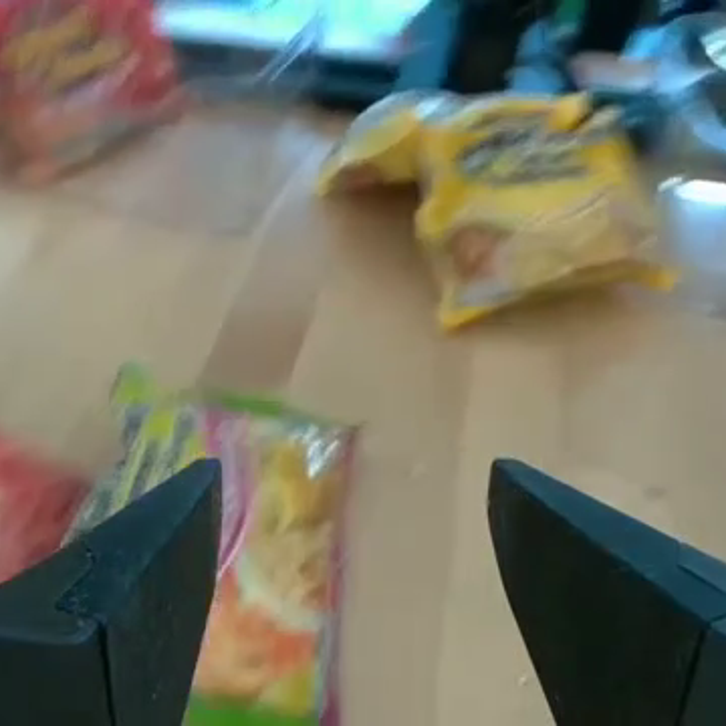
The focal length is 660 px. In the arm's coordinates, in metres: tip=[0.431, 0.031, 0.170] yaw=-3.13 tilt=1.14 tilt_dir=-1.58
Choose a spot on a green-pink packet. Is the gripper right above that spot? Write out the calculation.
Green-pink packet: pixel (245, 545)
Going straight down, the gripper lands: below the image
Gap right in the image ≈ -0.023 m
Gap up in the image ≈ 0.061 m
Image right, in the arm's axes = (cos(yaw), sin(yaw)) = (cos(-3.13), sin(-3.13)) = (-1.000, -0.012)
Image up, in the arm's axes = (-sin(yaw), cos(yaw)) = (0.012, -1.000)
Move = gap right × image right + gap up × image up = -0.023 × (-1.000, -0.012) + 0.061 × (0.012, -1.000) = (0.024, -0.061) m
Target = tip + move = (0.431, 0.031) + (0.024, -0.061) = (0.455, -0.030) m
Length of the move = √(0.024² + (-0.061)²) = 0.066 m
Lined up (within 0.02 m)? 0.066 ≥ 0.02, so no
